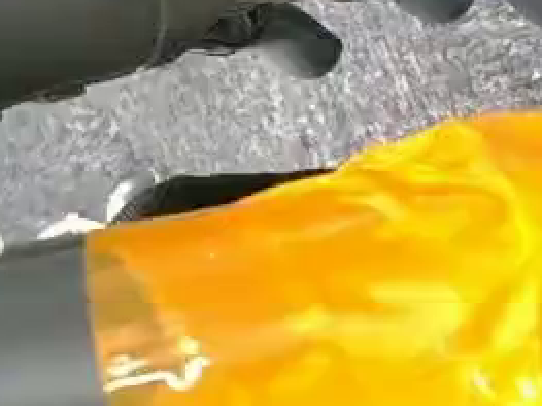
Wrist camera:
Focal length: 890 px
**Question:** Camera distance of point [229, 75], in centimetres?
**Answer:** 99 cm

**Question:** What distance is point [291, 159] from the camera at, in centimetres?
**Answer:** 97 cm

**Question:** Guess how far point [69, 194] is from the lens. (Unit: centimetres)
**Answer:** 122 cm

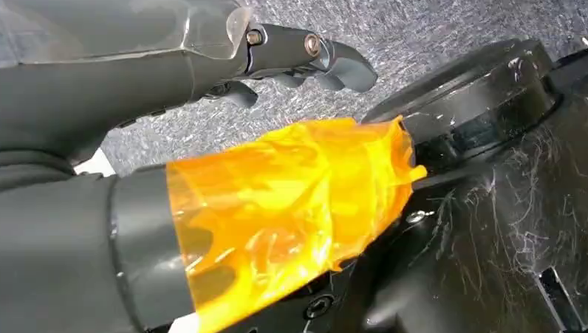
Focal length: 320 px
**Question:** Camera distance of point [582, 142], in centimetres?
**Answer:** 15 cm

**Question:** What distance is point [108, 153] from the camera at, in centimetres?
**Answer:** 119 cm

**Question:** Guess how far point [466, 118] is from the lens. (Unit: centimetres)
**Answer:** 15 cm

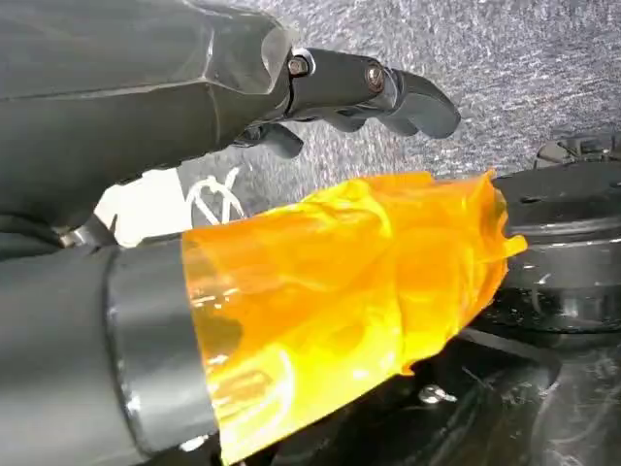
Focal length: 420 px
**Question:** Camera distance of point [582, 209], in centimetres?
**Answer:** 14 cm

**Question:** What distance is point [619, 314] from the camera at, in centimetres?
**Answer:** 13 cm

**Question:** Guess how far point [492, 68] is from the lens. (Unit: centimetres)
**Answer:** 63 cm

